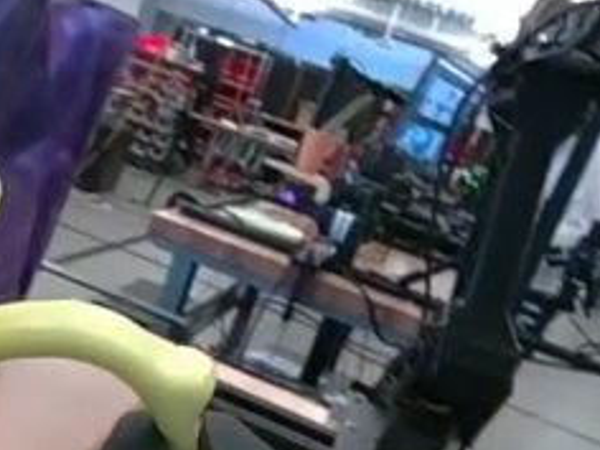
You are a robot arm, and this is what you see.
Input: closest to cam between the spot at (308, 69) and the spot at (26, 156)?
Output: the spot at (26, 156)
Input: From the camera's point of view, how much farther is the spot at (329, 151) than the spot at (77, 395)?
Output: 207 centimetres
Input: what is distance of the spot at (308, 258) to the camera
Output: 186 centimetres
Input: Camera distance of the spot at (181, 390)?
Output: 9 centimetres
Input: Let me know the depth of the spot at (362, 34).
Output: 550 centimetres
